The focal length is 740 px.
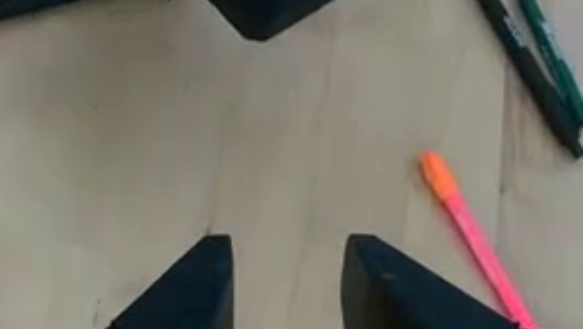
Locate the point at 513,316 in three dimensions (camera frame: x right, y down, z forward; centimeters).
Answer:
(10.1, 7.0, 35.1)

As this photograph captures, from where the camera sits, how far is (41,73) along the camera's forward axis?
1.095 ft

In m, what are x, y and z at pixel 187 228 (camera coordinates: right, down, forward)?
(-0.047, 0.028, 0.327)

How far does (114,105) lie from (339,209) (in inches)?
4.57

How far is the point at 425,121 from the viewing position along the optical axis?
0.381 metres

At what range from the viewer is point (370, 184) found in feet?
1.179

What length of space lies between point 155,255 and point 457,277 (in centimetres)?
14.2

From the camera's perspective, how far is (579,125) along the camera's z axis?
1.316ft

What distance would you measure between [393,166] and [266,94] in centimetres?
7.1

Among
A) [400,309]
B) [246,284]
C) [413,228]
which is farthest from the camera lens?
[413,228]

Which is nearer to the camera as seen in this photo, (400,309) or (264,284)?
(400,309)

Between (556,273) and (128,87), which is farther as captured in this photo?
(556,273)

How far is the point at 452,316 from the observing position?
79mm

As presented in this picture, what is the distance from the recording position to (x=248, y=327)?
1.043 ft

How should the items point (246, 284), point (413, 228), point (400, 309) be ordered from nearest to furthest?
point (400, 309) < point (246, 284) < point (413, 228)

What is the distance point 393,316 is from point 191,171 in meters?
0.262

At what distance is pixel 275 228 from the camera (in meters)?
0.338

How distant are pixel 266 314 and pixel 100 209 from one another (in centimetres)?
8.6

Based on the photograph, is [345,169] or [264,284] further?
[345,169]

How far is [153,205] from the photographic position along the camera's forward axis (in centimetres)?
32.6

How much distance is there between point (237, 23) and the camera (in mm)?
272

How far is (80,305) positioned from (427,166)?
6.93 inches

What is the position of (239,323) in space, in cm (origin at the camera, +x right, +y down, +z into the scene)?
(-2.3, 6.9, 31.8)
